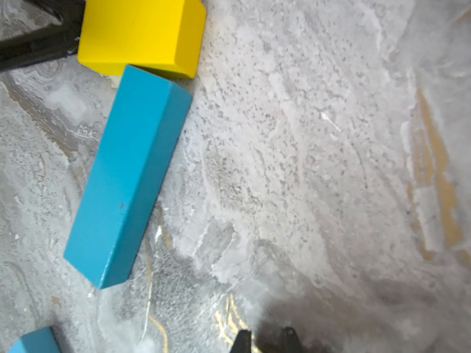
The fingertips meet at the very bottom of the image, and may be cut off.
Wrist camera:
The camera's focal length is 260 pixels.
In the photo, the teal bar near [126, 176] is found to the left of the gripper.
The teal bar near [126, 176] lies ahead of the gripper tips, along the gripper axis, by 3.8 centimeters.
In the gripper's camera frame, the direction toward the teal bar near [126, 176] is up.
